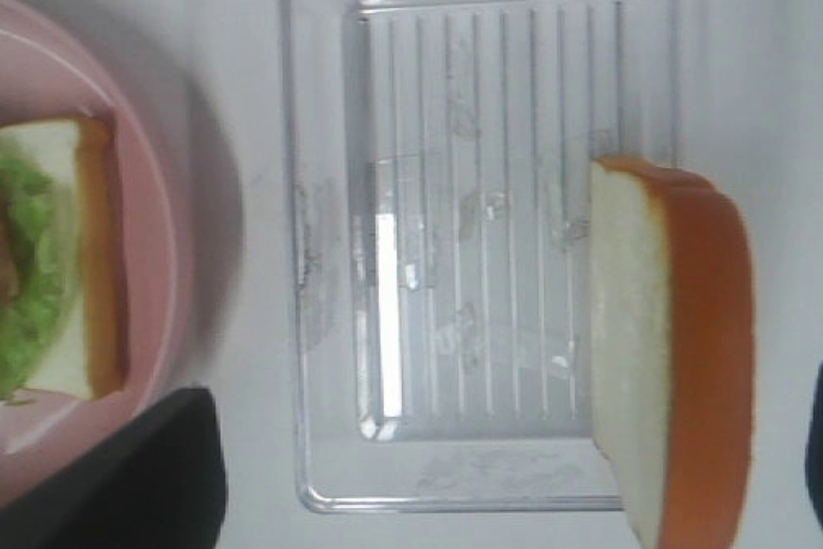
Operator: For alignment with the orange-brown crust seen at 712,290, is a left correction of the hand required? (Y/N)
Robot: N
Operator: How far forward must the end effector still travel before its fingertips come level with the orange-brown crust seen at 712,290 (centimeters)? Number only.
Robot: 6.6
